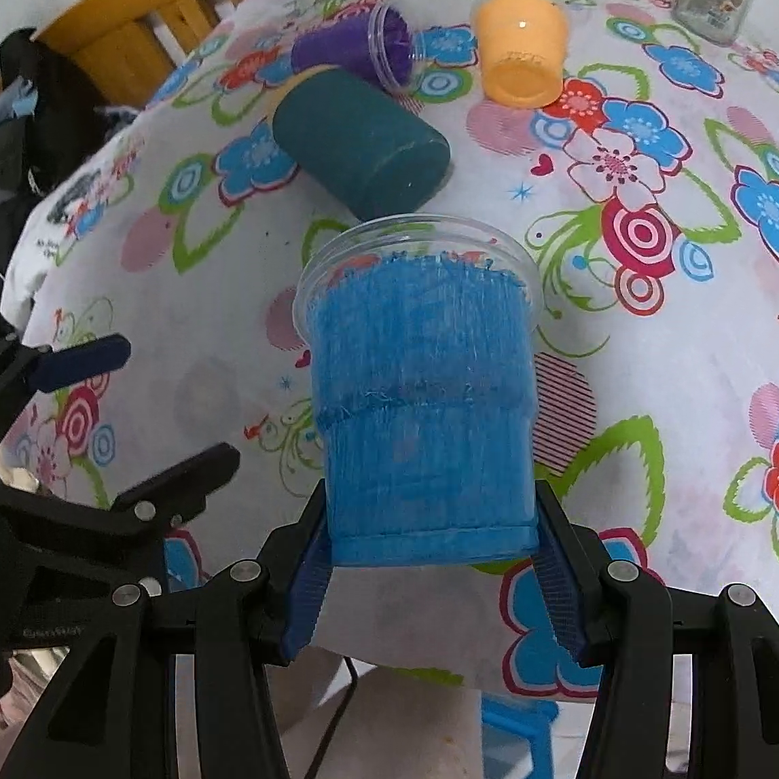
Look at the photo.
I need the width of the blue cup.
It measures about 5.4 centimeters.
